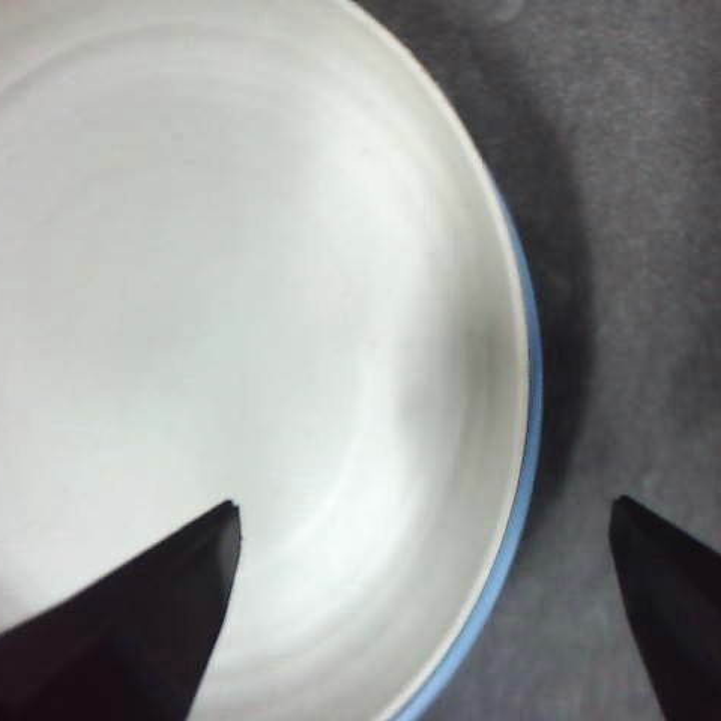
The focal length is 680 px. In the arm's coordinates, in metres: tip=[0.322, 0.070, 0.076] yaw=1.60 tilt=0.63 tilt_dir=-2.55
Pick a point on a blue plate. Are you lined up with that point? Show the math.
Blue plate: pixel (530, 391)
Where the gripper would land if lowered vertically: (479, 509)
Gap right in the image ≈ 0.014 m
Gap up in the image ≈ 0.027 m
Image right, in the arm's axes = (cos(yaw), sin(yaw)) = (cos(1.60), sin(1.60)) = (-0.029, 1.000)
Image up, in the arm's axes = (-sin(yaw), cos(yaw)) = (-1.000, -0.029)
Move = gap right × image right + gap up × image up = 0.014 × (-0.029, 1.000) + 0.027 × (-1.000, -0.029) = (-0.027, 0.013) m
New position = tip + move = (0.322, 0.070) + (-0.027, 0.013) = (0.295, 0.083) m
Distance to move = √((-0.027)² + 0.013²) = 0.030 m
Lined up (within 0.02 m)? 0.030 ≥ 0.02, so no
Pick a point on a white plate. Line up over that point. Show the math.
White plate: pixel (203, 332)
Where the gripper would land if lowered vertically: (479, 509)
Gap right in the image ≈ -0.083 m
Gap up in the image ≈ 0.046 m
Image right, in the arm's axes = (cos(yaw), sin(yaw)) = (cos(1.60), sin(1.60)) = (-0.029, 1.000)
Image up, in the arm's axes = (-sin(yaw), cos(yaw)) = (-1.000, -0.029)
Move = gap right × image right + gap up × image up = -0.083 × (-0.029, 1.000) + 0.046 × (-1.000, -0.029) = (-0.044, -0.084) m
New position = tip + move = (0.322, 0.070) + (-0.044, -0.084) = (0.278, -0.014) m
Distance to move = √((-0.044)² + (-0.084)²) = 0.095 m
Lined up to begin with (within 0.02 m)? 0.095 ≥ 0.02, so no
